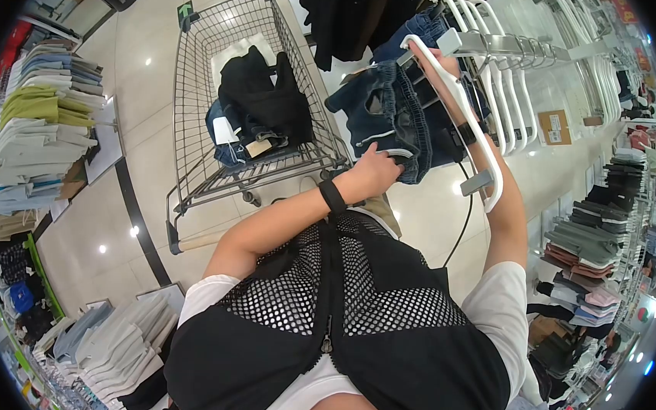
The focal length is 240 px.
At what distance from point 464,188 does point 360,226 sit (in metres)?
0.204

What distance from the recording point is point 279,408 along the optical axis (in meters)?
0.135

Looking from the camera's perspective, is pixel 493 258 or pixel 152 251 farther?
pixel 152 251

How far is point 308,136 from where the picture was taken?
2.670ft

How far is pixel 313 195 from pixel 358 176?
84 mm

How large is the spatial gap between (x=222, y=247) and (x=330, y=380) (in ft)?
0.919

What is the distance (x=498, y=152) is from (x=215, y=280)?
1.599 ft

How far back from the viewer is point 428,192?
4.566 feet

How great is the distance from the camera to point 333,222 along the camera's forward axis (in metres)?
0.438

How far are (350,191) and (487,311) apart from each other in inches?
11.29

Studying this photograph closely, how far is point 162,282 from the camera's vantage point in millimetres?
1396

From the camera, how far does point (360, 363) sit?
0.567 ft

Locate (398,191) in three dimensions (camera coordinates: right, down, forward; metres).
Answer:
(0.432, -0.085, 1.409)

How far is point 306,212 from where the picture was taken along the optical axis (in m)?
0.384

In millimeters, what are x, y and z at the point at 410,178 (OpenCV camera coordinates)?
(162, -53, 444)

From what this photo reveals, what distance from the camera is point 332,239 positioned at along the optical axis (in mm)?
385

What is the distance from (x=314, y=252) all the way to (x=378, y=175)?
0.182 meters

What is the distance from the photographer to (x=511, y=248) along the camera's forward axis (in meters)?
0.291

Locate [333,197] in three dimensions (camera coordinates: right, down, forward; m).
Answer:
(0.009, -0.013, 0.399)
